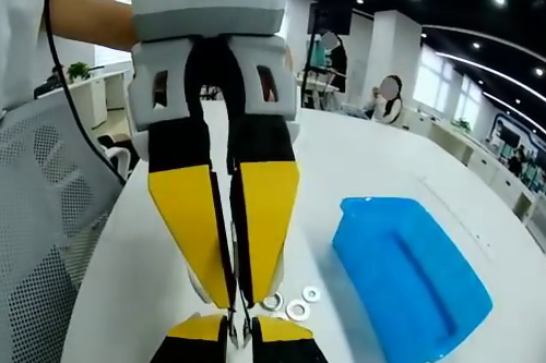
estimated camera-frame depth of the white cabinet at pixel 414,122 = 99.1 inches
